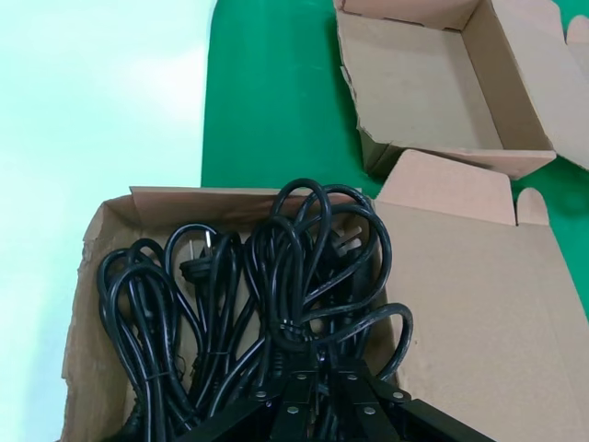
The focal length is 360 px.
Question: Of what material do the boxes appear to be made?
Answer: The boxes appear to be made of cardboard.

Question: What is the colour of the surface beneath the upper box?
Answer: The surface beneath the upper box is green.

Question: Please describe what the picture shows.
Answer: The picture shows a robotic gripper positioned over an open cardboard box containing coiled black power cables, with another open and apparently empty cardboard box nearby.

Question: The source box at 92,276 closer than 4.4 in to the lens? Format: JSON
Answer: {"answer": false}

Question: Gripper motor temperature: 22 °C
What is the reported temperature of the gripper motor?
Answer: The reported temperature of the gripper motor is 22 °C.

